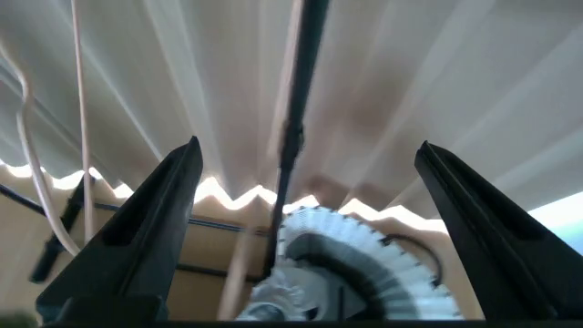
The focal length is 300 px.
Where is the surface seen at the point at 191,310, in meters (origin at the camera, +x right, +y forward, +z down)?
(-0.316, 0.932, 0.461)

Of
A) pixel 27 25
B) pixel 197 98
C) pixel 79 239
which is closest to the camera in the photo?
pixel 27 25

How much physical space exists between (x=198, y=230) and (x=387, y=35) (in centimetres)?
85.2

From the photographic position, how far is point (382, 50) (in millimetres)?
531

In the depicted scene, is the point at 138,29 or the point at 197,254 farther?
the point at 197,254

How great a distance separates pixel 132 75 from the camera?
0.595m

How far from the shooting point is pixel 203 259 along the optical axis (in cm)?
100.0

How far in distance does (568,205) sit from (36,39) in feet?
4.104

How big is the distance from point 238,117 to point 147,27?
0.305m

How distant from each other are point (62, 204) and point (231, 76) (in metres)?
0.859

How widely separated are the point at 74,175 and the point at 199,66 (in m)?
0.772

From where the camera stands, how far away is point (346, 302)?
95.5 centimetres

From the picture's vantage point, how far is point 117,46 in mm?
524

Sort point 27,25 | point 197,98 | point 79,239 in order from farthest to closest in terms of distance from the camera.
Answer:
point 79,239 > point 197,98 > point 27,25

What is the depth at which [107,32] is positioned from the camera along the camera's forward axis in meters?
0.495

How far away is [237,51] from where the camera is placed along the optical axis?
0.549 meters

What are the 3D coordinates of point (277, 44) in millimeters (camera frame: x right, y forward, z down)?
(-24, 527, -217)

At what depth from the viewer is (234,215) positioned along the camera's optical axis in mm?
1068

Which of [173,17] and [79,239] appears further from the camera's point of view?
[79,239]

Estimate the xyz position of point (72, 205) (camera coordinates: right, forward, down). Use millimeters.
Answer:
(-767, 1022, 141)

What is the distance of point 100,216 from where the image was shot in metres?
1.021

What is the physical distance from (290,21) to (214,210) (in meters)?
0.763

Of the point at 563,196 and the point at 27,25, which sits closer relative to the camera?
the point at 27,25
